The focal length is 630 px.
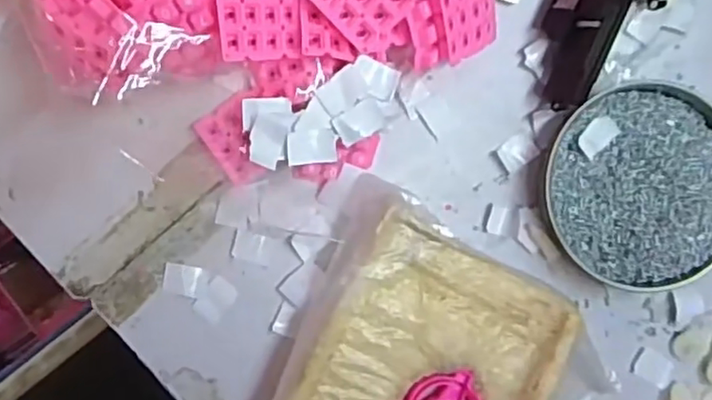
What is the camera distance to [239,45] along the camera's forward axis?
1.166 ft

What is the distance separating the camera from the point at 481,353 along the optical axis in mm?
425

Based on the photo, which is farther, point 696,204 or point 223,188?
point 696,204

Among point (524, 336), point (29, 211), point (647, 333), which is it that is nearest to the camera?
point (29, 211)

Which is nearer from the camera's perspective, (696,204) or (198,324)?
(198,324)

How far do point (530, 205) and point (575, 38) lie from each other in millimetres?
112

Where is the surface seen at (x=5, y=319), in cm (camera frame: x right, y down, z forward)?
(-55.6, 19.0, 95.2)

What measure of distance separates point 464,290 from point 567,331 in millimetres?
71

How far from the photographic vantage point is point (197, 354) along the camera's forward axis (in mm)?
414

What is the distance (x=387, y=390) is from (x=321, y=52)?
21.8 centimetres

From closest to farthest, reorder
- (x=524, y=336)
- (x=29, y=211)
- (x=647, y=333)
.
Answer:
1. (x=29, y=211)
2. (x=524, y=336)
3. (x=647, y=333)

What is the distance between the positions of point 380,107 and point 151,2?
5.85 inches

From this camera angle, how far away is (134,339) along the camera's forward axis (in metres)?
0.408

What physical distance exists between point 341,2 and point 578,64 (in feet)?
0.533

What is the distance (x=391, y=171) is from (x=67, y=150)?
21.3 cm

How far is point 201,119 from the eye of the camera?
399 millimetres

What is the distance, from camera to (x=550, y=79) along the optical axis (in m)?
0.444

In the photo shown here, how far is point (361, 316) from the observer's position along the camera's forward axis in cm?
40.6

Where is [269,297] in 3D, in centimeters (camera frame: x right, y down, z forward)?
(-5.8, 6.6, 42.3)

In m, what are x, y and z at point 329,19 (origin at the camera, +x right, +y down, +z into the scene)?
(-0.016, -0.107, 0.378)

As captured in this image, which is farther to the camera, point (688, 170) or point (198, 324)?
point (688, 170)

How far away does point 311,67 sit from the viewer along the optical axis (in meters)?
0.391

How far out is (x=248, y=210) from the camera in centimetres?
41.8
